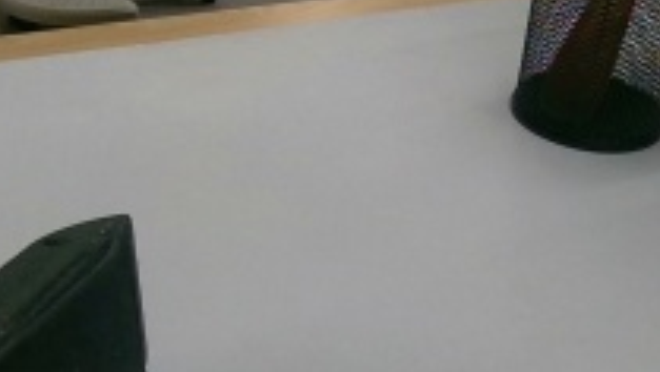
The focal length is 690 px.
Along the viewing direction, how far away is the point at (468,263)? 10.4 inches
What depth would a depth sensor at the camera report for the point at (200,17)? 20.8 inches
Estimate the camera's range to the point at (326,285). 10.0 inches
